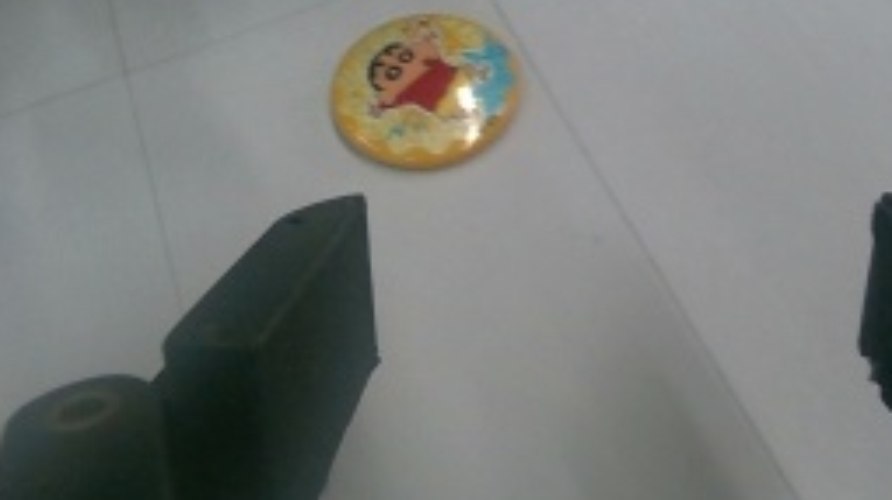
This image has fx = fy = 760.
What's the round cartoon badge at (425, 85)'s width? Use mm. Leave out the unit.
43

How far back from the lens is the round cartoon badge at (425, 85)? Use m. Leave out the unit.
0.176

